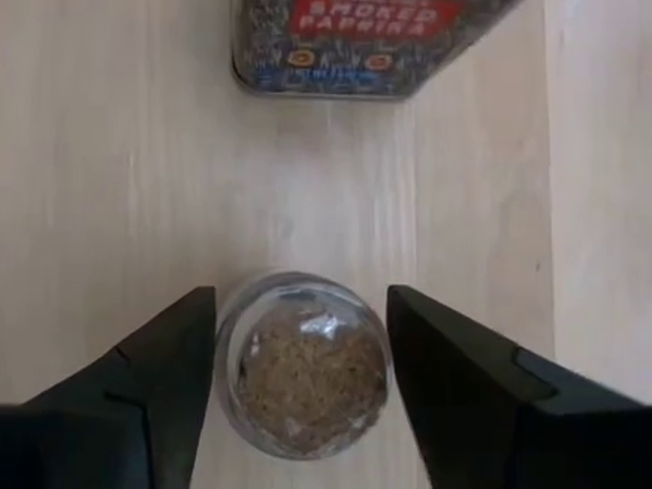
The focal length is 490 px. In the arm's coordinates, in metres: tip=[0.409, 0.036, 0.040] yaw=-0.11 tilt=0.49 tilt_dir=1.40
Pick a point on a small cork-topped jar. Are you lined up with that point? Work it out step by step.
Small cork-topped jar: at (304, 362)
Where the gripper would land: (301, 303)
Offset right in the image: about -0.001 m
Offset up in the image: about -0.011 m
Image right, in the arm's axes = (cos(yaw), sin(yaw)) = (cos(-0.11), sin(-0.11)) = (0.994, -0.110)
Image up, in the arm's axes = (-sin(yaw), cos(yaw)) = (0.110, 0.994)
Move = offset right * image right + offset up * image up = -0.001 * (0.994, -0.110) + (-0.011) * (0.110, 0.994) = (-0.002, -0.011) m
Goal = tip + move = (0.409, 0.036) + (-0.002, -0.011) = (0.407, 0.025) m
Length of the move = sqrt((-0.002)^2 + (-0.011)^2) = 0.011 m
Lined up (within 0.02 m)? 0.011 < 0.02, so yes
